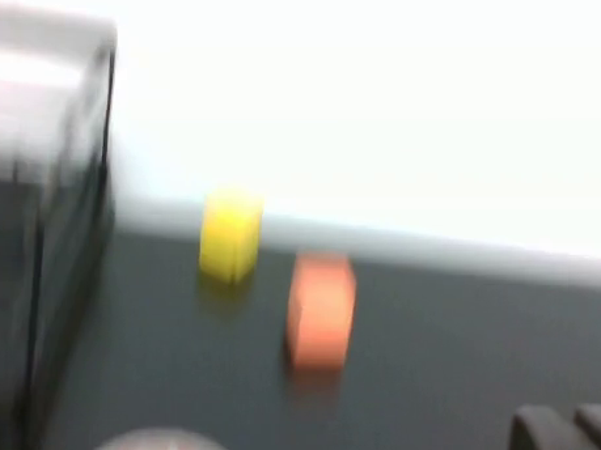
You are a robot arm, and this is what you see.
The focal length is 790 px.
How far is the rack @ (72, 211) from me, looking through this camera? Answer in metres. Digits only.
0.601
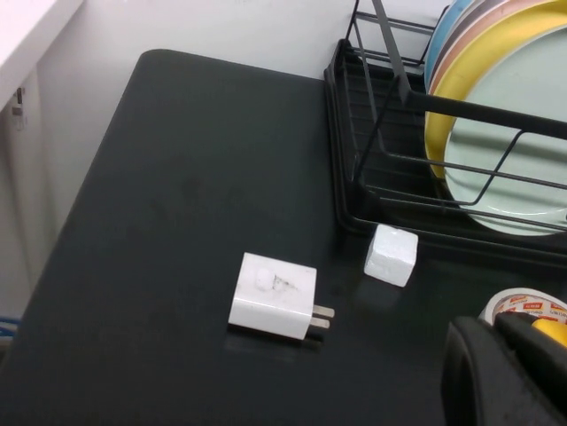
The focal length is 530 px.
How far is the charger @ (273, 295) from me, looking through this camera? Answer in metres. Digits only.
0.361
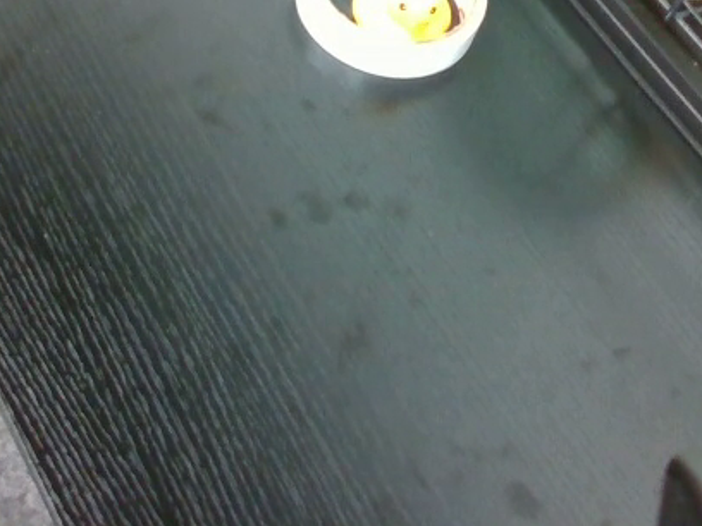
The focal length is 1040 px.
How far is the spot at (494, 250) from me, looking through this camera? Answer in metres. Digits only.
0.468
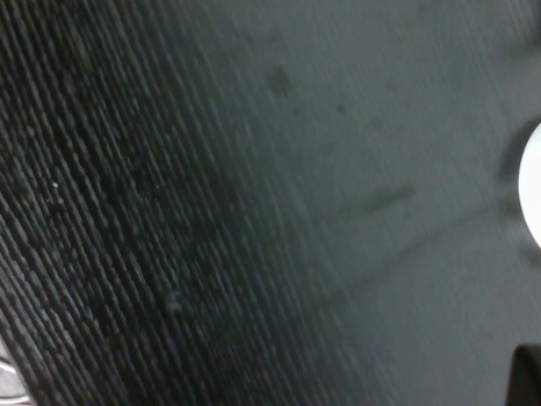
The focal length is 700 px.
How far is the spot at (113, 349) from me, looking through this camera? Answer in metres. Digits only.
0.298
